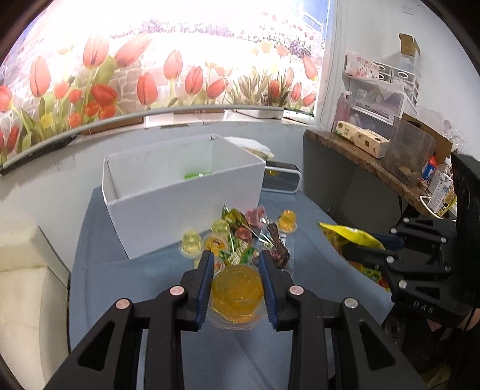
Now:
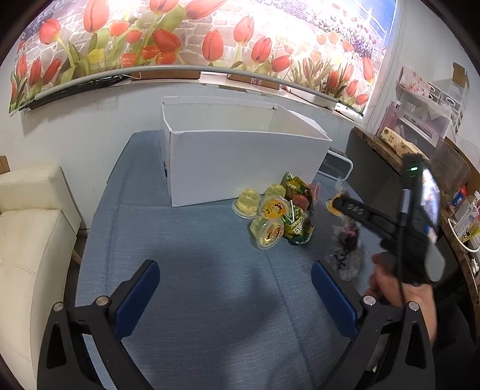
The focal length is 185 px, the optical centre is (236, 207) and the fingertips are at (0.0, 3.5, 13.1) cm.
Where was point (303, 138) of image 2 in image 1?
[234, 171]
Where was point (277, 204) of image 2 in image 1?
[215, 240]
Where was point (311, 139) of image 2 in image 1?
[242, 168]
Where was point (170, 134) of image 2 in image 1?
[106, 205]
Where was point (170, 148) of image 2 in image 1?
[110, 215]
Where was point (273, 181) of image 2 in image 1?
[215, 216]
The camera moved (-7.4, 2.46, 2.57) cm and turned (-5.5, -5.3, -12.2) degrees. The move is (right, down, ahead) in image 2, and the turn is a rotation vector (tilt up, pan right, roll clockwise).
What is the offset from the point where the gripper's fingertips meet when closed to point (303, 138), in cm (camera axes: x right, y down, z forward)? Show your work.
Match in image 1: (234, 171)
Lens distortion: too large to triangulate
Depth ~ 26.7 cm
Right of the camera ~ 10.7 cm
Down from the camera ~ -11.0 cm
Offset = (right, down, depth) - fingertips = (10.7, -11.0, 26.7) - (0.0, 3.5, 13.1) = (10.7, -14.5, 13.6) cm
Between the fingers? no
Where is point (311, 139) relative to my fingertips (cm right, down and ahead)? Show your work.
Match in image 1: (242, 168)
Lens distortion: too large to triangulate
Depth ~ 27.5 cm
Right of the camera ~ 12.5 cm
Down from the camera ~ -11.4 cm
Offset = (right, down, depth) - fingertips = (12.5, -11.4, 27.5) - (0.0, 3.5, 13.1) = (12.5, -14.9, 14.4) cm
Between the fingers? no
